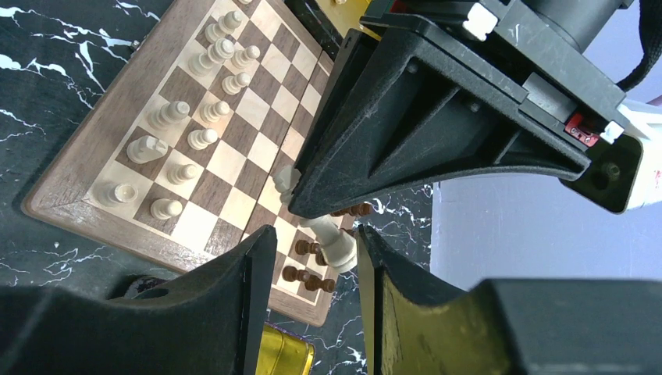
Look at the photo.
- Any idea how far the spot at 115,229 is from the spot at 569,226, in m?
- 0.598 meters
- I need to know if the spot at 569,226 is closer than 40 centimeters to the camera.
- No
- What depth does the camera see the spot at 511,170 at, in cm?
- 13.4 centimeters
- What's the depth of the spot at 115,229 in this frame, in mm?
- 231 millimeters
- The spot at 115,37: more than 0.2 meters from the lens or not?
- Yes
